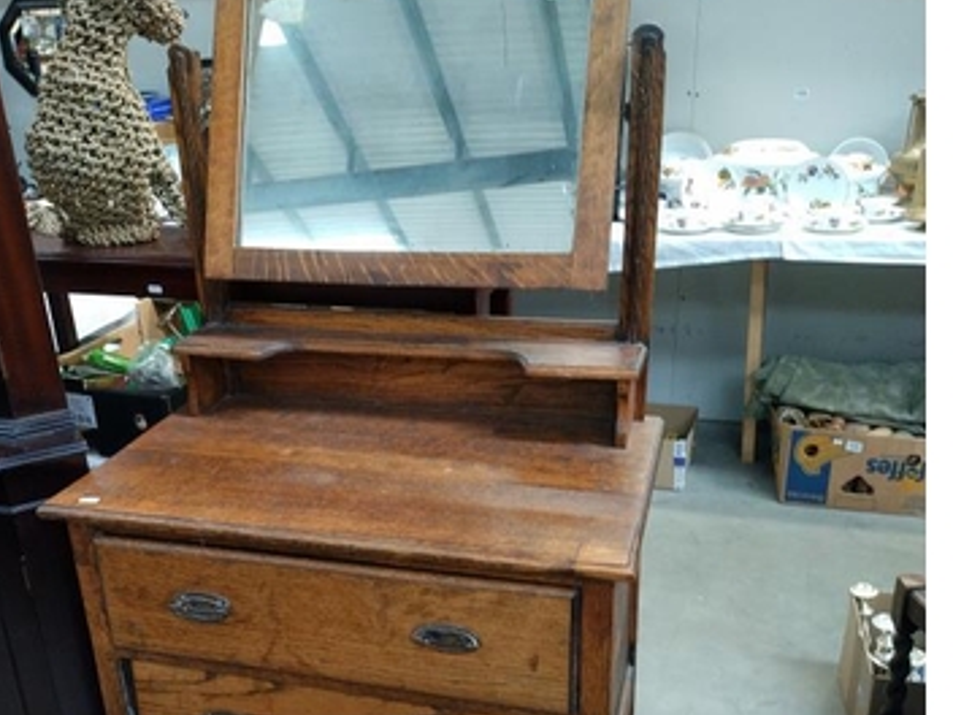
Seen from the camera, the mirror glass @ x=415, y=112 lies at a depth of 1.79m.
